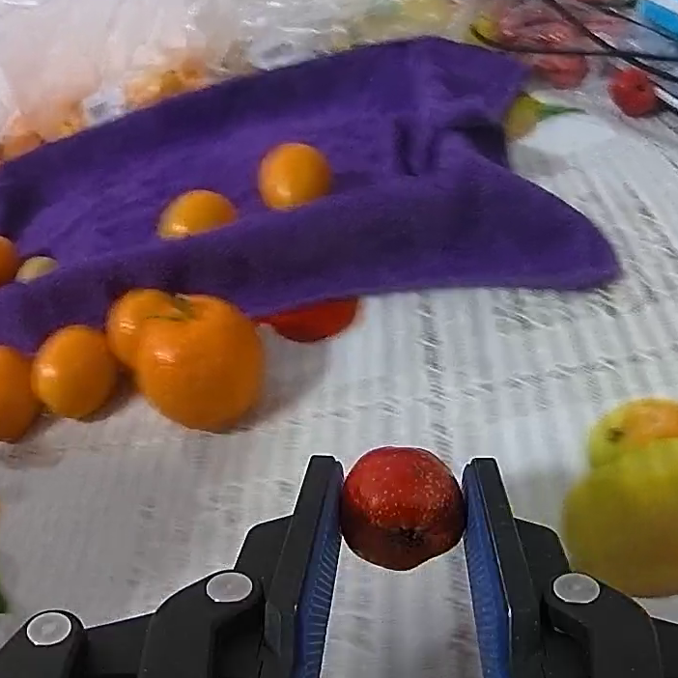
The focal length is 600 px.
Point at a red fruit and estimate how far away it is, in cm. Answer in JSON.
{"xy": [404, 510], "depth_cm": 10.5}
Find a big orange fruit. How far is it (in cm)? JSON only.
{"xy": [200, 349], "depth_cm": 17.3}
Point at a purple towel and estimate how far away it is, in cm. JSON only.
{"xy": [426, 205], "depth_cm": 20.3}
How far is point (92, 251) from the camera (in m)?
0.296
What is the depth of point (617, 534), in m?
0.136
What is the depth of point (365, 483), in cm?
11.0
